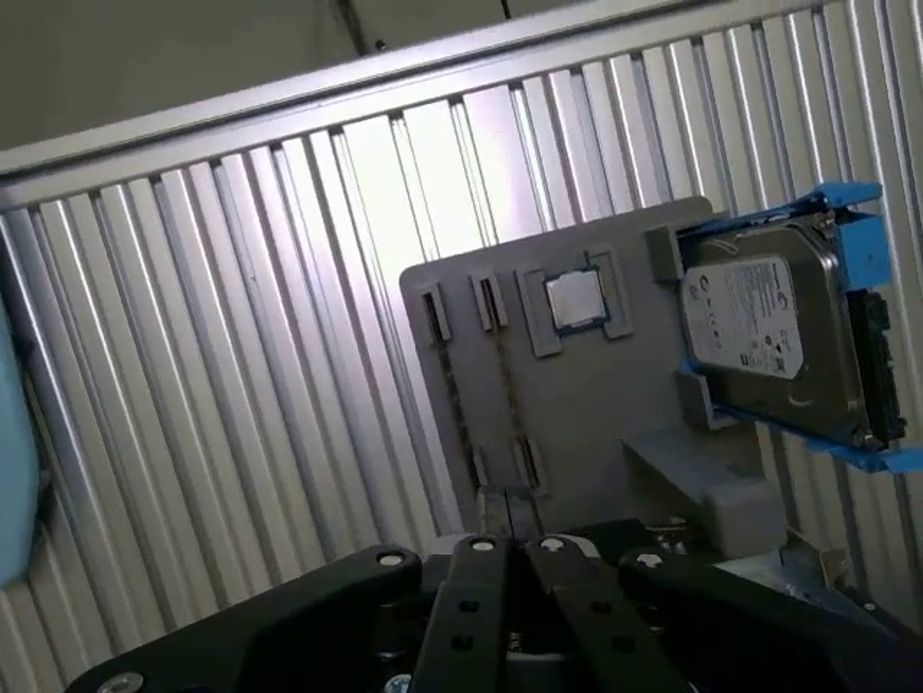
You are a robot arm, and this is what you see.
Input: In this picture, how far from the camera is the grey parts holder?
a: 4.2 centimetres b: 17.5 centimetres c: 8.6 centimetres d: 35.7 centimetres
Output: d: 35.7 centimetres
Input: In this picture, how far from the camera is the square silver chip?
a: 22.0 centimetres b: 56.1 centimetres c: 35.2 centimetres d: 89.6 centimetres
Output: c: 35.2 centimetres
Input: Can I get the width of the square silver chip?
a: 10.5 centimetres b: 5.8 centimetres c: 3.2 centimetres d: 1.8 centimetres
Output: c: 3.2 centimetres
